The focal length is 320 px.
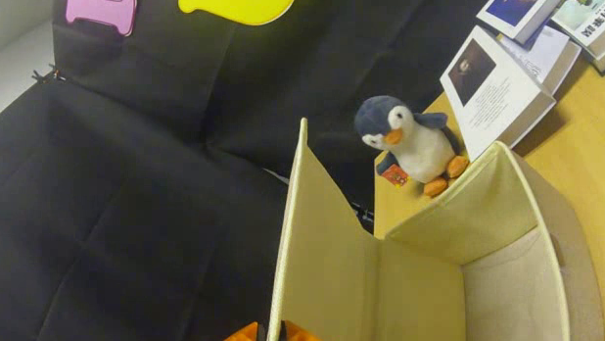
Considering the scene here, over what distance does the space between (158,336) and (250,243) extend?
416 millimetres

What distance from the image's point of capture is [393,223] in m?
0.710

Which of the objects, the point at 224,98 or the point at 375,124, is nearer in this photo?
the point at 375,124

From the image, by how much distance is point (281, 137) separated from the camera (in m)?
1.080

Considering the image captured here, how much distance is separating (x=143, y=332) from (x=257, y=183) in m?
0.650

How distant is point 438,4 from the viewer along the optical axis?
2.132 feet

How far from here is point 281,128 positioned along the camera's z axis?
3.463ft

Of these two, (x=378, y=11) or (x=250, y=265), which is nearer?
(x=378, y=11)

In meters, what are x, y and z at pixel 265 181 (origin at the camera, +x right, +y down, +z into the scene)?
(-0.125, 0.043, 1.095)

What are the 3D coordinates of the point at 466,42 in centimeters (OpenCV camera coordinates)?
(34.7, -31.2, 56.1)

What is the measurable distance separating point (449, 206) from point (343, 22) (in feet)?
2.151

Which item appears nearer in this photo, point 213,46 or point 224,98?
point 213,46

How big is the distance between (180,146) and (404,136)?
0.775 m

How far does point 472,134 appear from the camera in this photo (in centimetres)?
47.3

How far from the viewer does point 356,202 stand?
1255 mm

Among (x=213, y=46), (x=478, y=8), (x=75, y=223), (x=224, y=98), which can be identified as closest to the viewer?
(x=478, y=8)

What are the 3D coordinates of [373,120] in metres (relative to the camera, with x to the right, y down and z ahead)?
(0.122, -0.100, 0.538)

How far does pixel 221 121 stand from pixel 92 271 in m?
0.691

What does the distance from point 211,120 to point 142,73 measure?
1.030 feet

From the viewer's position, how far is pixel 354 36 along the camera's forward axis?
775 mm

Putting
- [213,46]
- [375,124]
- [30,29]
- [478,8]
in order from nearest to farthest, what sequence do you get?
[375,124], [478,8], [213,46], [30,29]

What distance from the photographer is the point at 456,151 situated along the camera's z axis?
1.894ft

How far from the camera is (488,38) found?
477 millimetres
